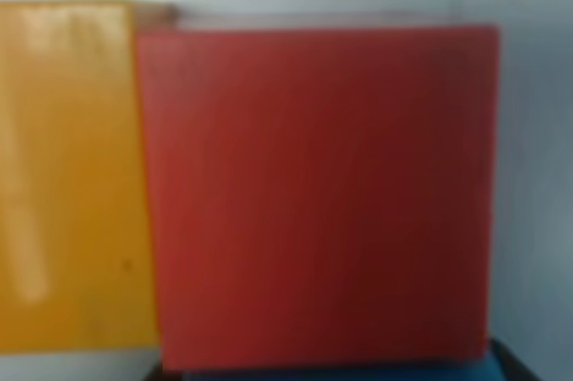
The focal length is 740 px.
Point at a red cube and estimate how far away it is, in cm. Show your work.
Pixel: (319, 158)
Opposite edges: (149, 199), (490, 197)
Size in the image = √((490 - 149)² + (199 - 197)²) = 341 px
Physical size ≈ 4.1 cm
Distance from the camera = focal length × physical size / size in the image = 740 × 4.1 / 341 = 8.9 cm
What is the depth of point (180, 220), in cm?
8.8
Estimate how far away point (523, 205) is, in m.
0.137
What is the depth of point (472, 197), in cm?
9.0
